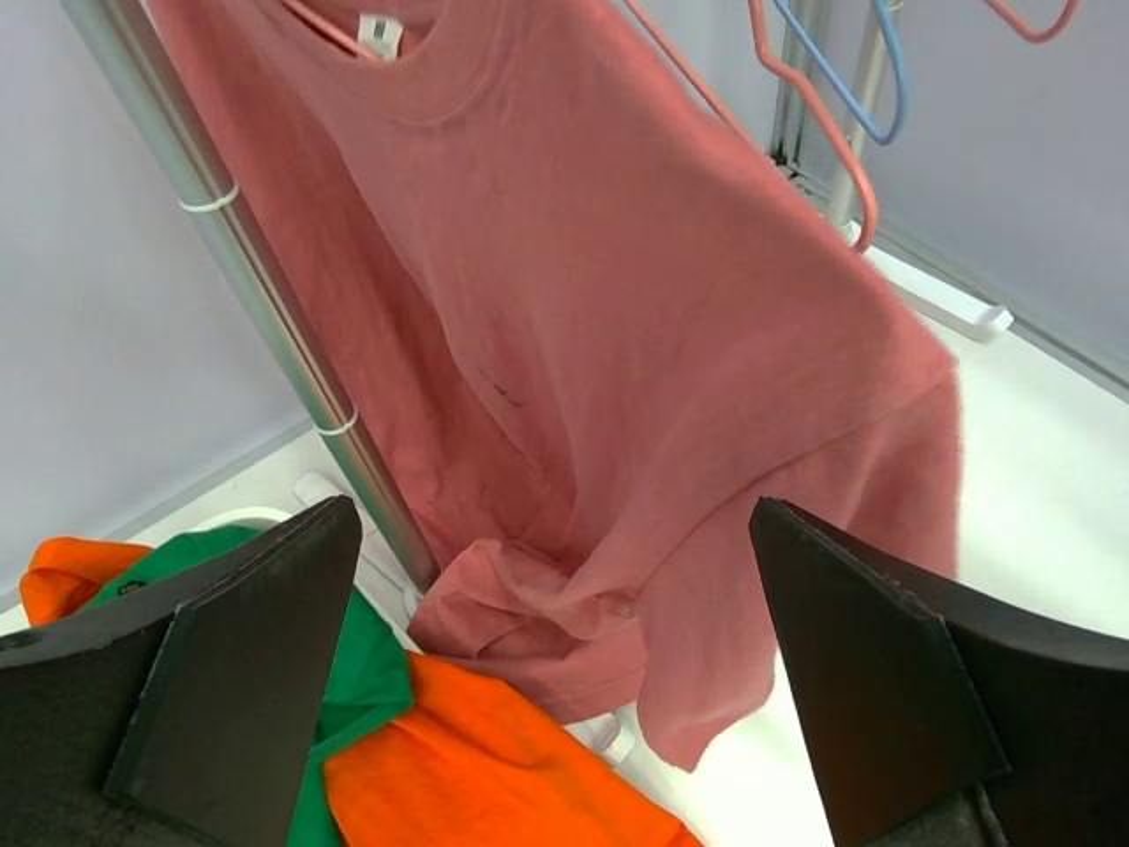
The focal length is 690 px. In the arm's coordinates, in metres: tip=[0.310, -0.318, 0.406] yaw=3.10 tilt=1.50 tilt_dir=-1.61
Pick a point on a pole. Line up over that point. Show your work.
Pole: at (115, 27)
Going straight down, the gripper lands at: (634, 792)
Offset right in the picture ≈ -0.127 m
Offset up in the picture ≈ 0.142 m
Picture right, in the arm's axes = (cos(yaw), sin(yaw)) = (cos(3.10), sin(3.10)) = (-0.999, 0.042)
Picture up, in the arm's axes = (-sin(yaw), cos(yaw)) = (-0.042, -0.999)
Move = offset right × picture right + offset up × picture up = -0.127 × (-0.999, 0.042) + 0.142 × (-0.042, -0.999) = (0.121, -0.147) m
New position = tip + move = (0.310, -0.318) + (0.121, -0.147) = (0.431, -0.465) m
Distance to move = √(0.121² + (-0.147)²) = 0.190 m
Lined up before the move (within 0.02 m)? 0.190 ≥ 0.02, so no
